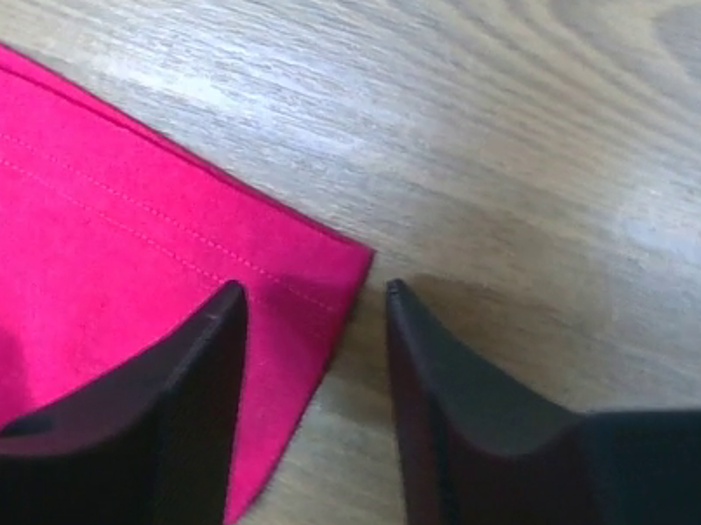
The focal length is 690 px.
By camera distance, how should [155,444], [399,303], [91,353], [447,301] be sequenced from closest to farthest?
[155,444] < [399,303] < [447,301] < [91,353]

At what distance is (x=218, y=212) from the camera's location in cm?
16.1

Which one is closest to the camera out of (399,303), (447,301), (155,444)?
(155,444)

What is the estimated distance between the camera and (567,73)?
136 mm

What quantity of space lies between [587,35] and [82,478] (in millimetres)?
120

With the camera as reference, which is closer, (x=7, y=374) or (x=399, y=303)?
(x=399, y=303)

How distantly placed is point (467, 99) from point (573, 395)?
0.067m

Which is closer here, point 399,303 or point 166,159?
point 399,303

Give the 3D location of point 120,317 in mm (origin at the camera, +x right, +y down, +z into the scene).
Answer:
(-57, 13, 170)

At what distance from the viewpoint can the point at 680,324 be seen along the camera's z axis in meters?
0.139

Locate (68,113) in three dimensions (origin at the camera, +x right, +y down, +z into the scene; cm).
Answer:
(-7.0, -3.7, 16.5)

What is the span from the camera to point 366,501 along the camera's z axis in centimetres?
16.5

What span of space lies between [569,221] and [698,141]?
0.029m

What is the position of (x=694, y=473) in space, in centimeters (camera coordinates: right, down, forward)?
(1.6, 1.0, 3.3)

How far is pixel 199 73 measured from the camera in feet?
0.516

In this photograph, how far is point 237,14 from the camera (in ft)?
0.499

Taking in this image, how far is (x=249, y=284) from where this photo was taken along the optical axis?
0.163 meters

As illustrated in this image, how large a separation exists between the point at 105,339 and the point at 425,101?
0.323ft

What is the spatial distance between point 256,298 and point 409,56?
0.216 feet

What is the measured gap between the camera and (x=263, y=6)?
150 millimetres

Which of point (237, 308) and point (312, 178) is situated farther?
point (312, 178)

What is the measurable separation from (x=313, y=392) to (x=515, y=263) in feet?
0.184

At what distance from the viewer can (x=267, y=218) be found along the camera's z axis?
15.9cm
